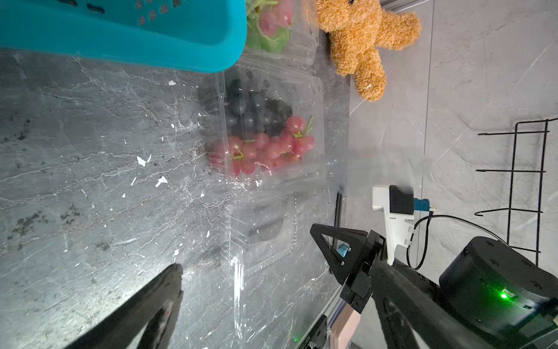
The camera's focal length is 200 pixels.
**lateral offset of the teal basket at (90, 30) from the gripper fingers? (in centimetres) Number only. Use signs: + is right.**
-6.8

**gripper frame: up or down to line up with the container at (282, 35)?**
up

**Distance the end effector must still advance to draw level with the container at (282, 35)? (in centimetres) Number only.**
18.6

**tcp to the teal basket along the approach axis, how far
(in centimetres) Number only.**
2.1

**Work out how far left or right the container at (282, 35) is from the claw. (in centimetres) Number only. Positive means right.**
0.4

